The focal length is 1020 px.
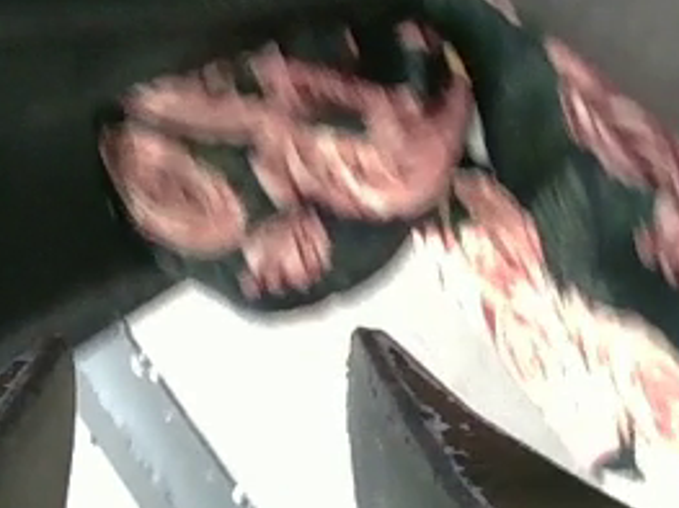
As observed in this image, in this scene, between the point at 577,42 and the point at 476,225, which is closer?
the point at 577,42

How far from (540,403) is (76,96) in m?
0.089

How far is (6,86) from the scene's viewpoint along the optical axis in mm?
115

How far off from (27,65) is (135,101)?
2.9 centimetres

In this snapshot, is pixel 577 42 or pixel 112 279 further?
pixel 112 279

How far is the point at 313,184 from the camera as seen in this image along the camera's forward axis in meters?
0.141

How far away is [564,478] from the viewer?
0.096 metres

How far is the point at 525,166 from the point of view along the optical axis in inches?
5.75

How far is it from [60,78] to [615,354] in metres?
0.085

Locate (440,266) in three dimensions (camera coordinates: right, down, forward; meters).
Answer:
(0.017, 0.002, 0.183)

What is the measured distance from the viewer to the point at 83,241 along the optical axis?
0.162 meters

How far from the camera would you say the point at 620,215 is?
0.138 metres

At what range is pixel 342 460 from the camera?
0.263 m

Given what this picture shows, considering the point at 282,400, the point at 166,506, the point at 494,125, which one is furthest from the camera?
the point at 166,506

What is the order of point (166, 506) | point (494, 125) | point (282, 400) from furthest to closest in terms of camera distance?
point (166, 506) → point (282, 400) → point (494, 125)

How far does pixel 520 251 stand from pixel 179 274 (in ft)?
0.172

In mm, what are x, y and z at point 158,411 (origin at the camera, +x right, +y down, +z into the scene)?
(-67, 58, 373)

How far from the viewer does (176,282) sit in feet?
0.542

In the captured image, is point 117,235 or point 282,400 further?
point 282,400

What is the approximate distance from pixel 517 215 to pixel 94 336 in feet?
0.227

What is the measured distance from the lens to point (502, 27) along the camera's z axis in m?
0.142

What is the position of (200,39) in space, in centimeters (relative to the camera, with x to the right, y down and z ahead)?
(-1.8, -2.8, 12.9)
